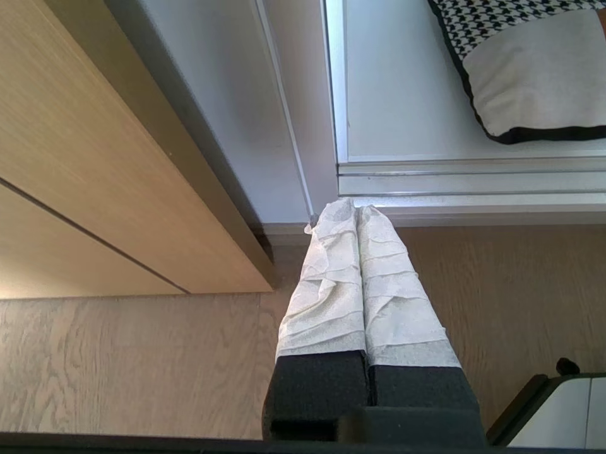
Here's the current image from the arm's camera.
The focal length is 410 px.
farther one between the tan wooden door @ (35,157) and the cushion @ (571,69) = the cushion
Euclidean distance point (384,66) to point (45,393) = 85.9cm
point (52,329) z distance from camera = 74.9cm
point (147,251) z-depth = 50.8cm
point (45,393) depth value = 70.9cm
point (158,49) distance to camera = 34.0cm
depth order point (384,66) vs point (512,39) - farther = point (384,66)
